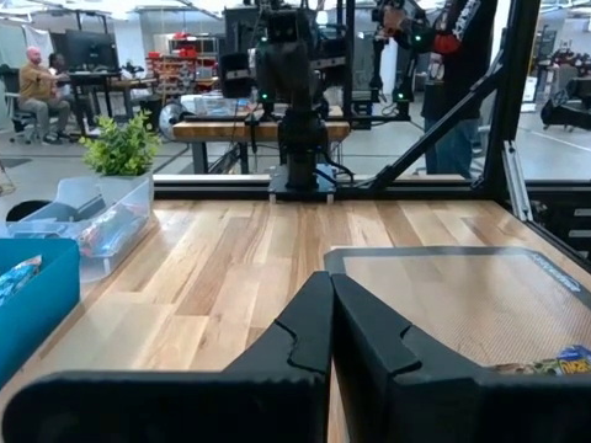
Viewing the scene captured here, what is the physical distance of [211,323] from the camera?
41.4cm

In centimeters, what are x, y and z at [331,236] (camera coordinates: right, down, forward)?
(5.6, 2.4, 61.5)

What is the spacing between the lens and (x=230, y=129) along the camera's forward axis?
5.812 feet

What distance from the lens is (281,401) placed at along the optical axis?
0.034m

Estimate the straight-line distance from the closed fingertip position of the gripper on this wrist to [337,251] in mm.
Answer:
460

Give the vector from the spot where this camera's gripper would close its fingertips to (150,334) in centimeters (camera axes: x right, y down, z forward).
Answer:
(-15.6, 9.2, 28.8)

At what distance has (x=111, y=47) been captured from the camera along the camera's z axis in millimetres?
4259

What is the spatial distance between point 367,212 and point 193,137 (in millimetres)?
1251

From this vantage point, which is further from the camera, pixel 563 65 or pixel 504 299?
pixel 563 65

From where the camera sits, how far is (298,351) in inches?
2.49

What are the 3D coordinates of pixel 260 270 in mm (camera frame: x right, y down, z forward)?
(-45, 63, 519)

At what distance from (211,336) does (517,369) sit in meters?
0.283

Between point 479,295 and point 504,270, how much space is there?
3.24 inches

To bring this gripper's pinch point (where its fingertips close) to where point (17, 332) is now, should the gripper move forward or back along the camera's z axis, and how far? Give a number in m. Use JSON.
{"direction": "forward", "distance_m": 0.235}

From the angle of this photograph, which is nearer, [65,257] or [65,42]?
[65,257]

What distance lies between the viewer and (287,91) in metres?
0.551

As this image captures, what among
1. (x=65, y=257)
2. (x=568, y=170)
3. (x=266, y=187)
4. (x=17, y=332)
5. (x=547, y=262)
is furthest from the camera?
(x=568, y=170)

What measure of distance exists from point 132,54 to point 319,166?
435.6 centimetres

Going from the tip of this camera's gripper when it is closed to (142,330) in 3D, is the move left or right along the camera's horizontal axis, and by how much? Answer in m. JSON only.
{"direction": "left", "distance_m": 0.167}

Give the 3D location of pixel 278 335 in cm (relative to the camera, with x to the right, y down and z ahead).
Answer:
(-0.3, 2.0, 6.9)

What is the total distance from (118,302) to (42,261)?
95 mm

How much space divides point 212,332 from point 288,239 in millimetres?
237

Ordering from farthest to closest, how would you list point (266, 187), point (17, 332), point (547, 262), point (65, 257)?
point (266, 187) > point (547, 262) > point (65, 257) > point (17, 332)

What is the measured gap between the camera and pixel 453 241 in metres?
0.589

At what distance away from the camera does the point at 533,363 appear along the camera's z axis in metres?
0.347

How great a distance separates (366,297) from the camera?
0.086 m

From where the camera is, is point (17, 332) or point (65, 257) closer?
point (17, 332)
